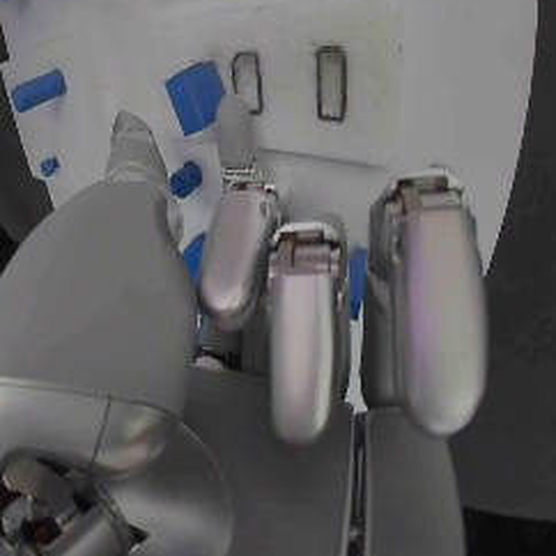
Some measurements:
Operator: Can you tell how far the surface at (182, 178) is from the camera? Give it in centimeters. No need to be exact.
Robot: About 16 centimeters
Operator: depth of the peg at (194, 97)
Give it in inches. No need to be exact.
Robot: About 4 inches
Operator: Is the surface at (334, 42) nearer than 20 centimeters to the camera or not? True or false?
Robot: True
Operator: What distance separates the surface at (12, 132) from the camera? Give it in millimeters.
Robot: About 240 millimeters
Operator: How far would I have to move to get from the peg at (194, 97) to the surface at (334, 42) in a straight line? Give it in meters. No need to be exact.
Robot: About 0.06 meters
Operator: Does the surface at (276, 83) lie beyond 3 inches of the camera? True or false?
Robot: True
